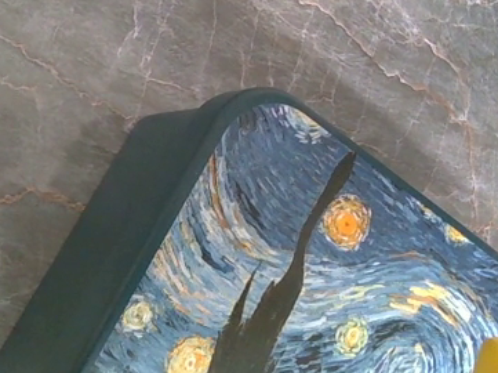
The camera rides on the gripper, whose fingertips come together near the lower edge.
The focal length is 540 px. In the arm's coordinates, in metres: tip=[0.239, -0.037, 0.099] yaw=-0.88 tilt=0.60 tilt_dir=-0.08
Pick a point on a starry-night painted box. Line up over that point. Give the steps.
Starry-night painted box: at (258, 315)
Going straight down, the gripper lands at: (165, 331)
Offset right in the image ≈ 0.021 m
Offset up in the image ≈ -0.001 m
Image right, in the arm's axes = (cos(yaw), sin(yaw)) = (cos(-0.88), sin(-0.88)) = (0.637, -0.771)
Image up, in the arm's axes = (-sin(yaw), cos(yaw)) = (0.771, 0.637)
Move = offset right × image right + offset up × image up = 0.021 × (0.637, -0.771) + (-0.001) × (0.771, 0.637) = (0.013, -0.017) m
Goal = tip + move = (0.239, -0.037) + (0.013, -0.017) = (0.252, -0.054) m
Length of the move = √(0.013² + (-0.017)²) = 0.021 m
Lined up before moving (within 0.02 m)? 0.021 ≥ 0.02, so no
